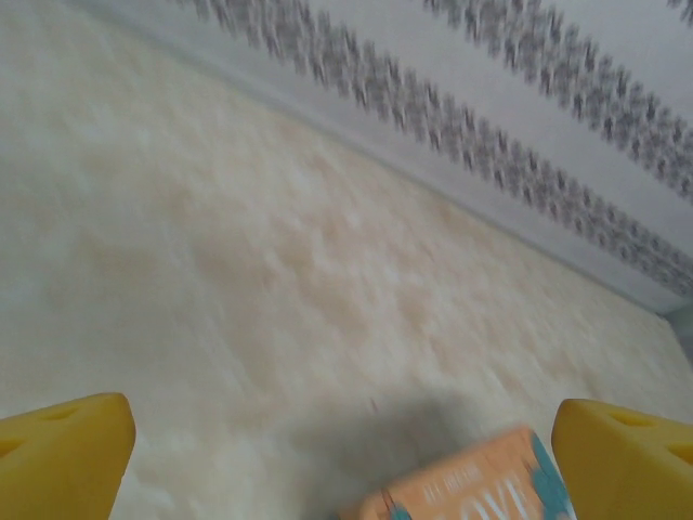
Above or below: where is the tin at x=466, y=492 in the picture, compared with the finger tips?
below
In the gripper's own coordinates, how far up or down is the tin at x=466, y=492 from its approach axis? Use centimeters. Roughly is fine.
16 cm down
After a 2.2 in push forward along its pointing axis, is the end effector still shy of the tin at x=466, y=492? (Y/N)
Y
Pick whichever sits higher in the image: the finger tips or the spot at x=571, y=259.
the spot at x=571, y=259
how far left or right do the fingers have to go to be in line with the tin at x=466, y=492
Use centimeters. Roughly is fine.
7 cm right
